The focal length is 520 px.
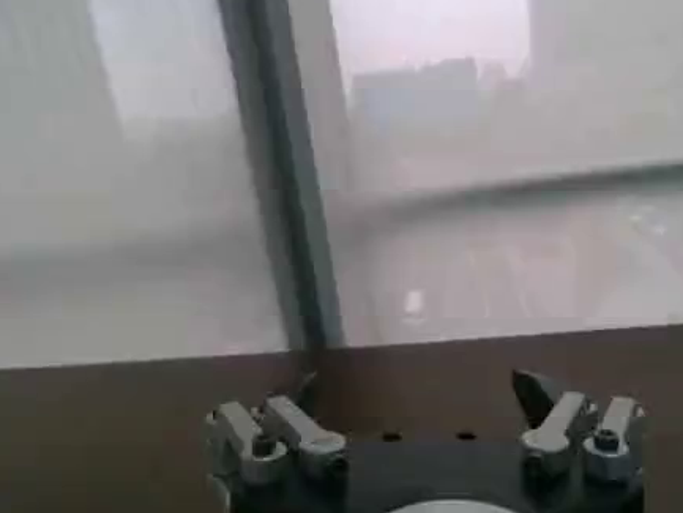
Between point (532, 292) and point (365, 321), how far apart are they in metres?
0.270

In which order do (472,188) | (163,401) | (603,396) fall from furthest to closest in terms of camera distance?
(472,188) → (163,401) → (603,396)

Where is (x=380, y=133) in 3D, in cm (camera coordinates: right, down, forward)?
(5.9, -17.8, 74.7)

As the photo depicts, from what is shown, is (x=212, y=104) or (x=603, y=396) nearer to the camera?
(x=603, y=396)

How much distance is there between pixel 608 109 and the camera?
0.664 m

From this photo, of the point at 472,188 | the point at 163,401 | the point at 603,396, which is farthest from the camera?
the point at 472,188

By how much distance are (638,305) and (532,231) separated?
19.6 cm

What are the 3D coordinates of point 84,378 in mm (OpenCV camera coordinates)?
(-340, 162, 718)

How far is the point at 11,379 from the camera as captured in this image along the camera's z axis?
2.481ft

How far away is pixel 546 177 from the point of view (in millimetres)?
710

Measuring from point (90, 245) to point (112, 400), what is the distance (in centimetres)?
33.6

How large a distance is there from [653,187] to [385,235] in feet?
1.286

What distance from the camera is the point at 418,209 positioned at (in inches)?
30.28

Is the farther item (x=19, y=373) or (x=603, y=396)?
(x=19, y=373)

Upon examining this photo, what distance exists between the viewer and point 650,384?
442 mm

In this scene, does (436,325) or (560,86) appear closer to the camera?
(560,86)

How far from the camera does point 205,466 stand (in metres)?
0.462

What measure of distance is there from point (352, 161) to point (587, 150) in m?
0.336

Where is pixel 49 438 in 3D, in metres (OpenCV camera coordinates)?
(-0.304, 0.190, 0.568)

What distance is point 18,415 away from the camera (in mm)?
634

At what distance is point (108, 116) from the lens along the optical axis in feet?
2.668

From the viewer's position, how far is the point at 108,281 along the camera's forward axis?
89.0 cm

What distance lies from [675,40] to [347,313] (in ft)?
1.980
